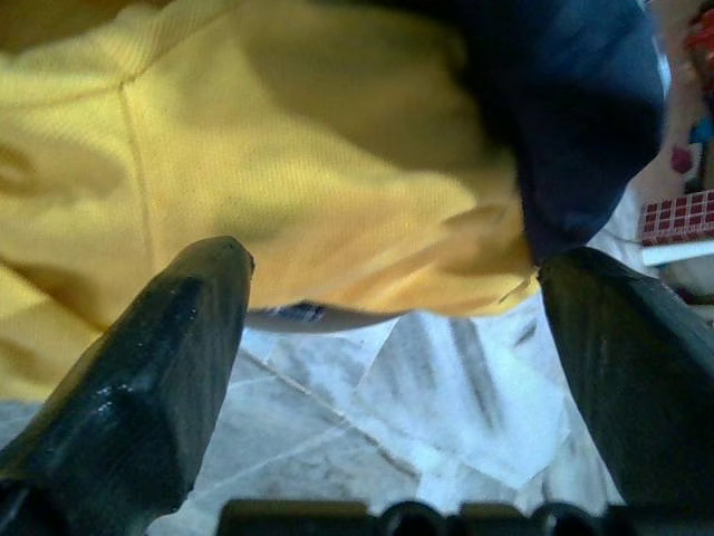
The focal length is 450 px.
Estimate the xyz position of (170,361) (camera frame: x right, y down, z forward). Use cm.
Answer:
(-2.5, 1.3, 6.0)

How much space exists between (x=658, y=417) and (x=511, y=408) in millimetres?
1203

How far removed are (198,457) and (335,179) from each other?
7.2 cm

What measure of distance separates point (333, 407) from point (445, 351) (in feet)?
1.06

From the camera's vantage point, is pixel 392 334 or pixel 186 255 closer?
pixel 186 255

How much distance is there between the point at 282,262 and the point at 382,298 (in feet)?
0.17

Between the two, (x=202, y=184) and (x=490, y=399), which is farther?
(x=490, y=399)

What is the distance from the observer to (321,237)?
128mm

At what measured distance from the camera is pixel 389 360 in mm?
962

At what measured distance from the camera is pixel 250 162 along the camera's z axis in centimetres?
11.3

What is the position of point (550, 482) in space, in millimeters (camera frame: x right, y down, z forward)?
(517, 576, 1214)

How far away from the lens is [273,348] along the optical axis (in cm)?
81.6

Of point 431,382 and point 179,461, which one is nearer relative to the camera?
point 179,461

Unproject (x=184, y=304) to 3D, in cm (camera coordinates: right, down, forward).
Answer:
(-2.5, 0.6, 6.7)

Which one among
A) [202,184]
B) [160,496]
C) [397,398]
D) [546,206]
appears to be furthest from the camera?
[397,398]

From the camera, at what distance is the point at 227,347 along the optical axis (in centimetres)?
8.4

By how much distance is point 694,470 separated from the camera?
62mm

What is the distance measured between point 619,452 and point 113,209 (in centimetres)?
11.5

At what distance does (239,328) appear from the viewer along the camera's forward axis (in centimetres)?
9.4

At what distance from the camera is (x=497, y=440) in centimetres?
111.4

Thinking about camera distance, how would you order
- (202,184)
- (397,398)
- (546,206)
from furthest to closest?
(397,398), (546,206), (202,184)

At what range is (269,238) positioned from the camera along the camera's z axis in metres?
0.12

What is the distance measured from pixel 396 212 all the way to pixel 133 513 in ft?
0.30
